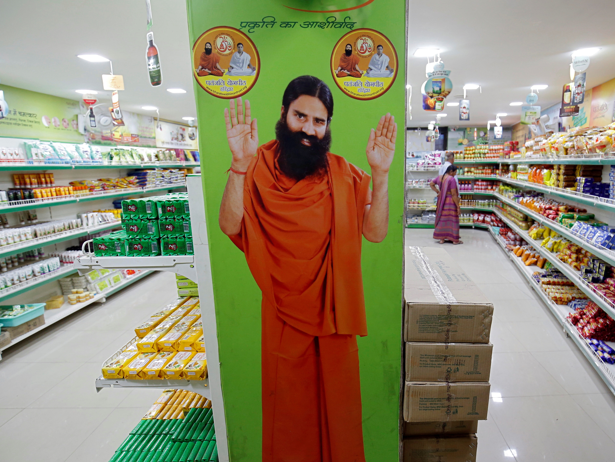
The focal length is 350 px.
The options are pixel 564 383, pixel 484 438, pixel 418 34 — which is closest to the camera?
pixel 484 438

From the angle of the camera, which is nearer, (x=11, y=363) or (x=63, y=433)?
(x=63, y=433)

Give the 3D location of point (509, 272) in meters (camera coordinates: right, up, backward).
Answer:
(3.60, -0.74, -5.97)

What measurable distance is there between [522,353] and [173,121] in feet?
34.3

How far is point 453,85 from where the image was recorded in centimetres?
648

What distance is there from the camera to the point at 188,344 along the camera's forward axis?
192 centimetres

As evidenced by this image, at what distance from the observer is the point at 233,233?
1510 mm

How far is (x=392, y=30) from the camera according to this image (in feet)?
4.31

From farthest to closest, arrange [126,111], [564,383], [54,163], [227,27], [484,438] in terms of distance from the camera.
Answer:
[126,111], [54,163], [564,383], [484,438], [227,27]

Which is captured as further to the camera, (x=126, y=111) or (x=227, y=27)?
(x=126, y=111)

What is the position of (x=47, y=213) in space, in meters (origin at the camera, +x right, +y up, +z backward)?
(-3.97, 0.26, -5.70)

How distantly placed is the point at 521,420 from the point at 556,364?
1.02m

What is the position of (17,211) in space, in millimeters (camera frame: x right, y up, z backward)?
(-4027, 264, -5217)

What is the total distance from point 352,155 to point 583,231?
3653mm

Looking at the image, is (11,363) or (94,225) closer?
(11,363)

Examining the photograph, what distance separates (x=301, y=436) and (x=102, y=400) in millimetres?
2547

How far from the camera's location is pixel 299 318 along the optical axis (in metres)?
1.52

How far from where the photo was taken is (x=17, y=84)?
5370 mm

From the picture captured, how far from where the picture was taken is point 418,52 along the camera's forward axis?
454 cm

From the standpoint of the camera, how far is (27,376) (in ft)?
12.4

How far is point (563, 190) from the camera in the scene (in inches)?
167

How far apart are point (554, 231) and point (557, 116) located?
4.53 meters

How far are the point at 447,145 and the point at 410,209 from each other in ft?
17.1
